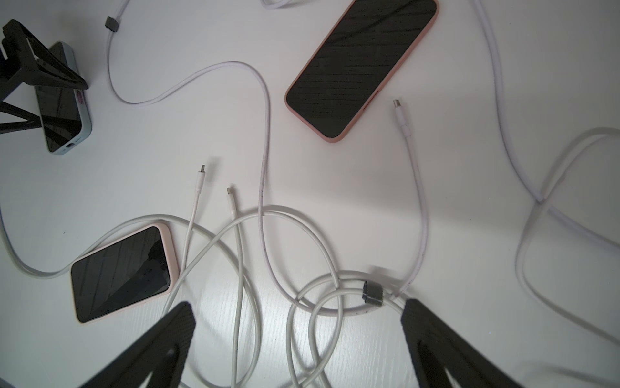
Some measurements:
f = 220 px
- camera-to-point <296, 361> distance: 8 in.
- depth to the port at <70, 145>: 12 in.
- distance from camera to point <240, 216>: 9 in.
